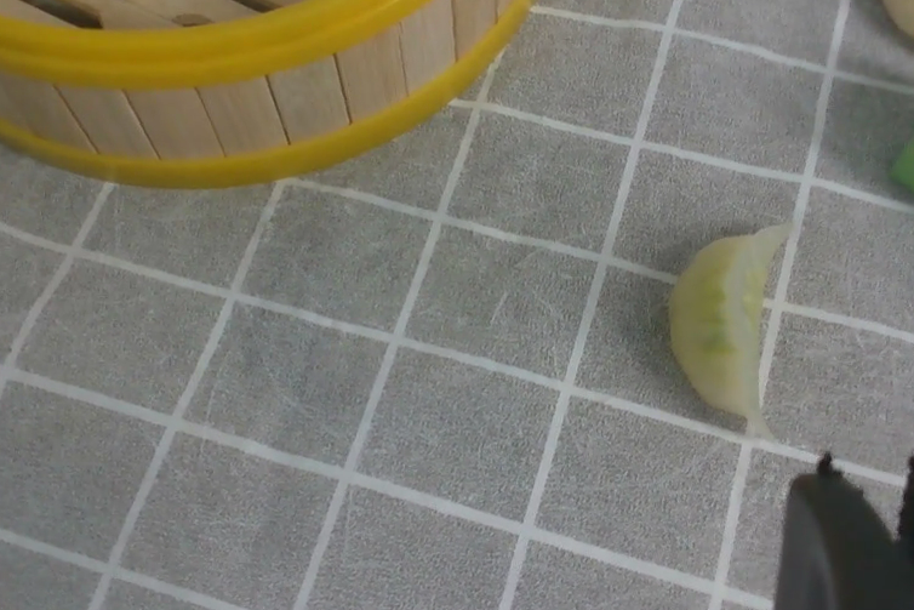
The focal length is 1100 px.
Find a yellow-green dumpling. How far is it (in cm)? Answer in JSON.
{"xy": [721, 323], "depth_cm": 28.0}
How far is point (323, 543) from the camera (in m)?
0.28
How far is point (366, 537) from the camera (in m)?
0.28
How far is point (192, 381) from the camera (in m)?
0.30
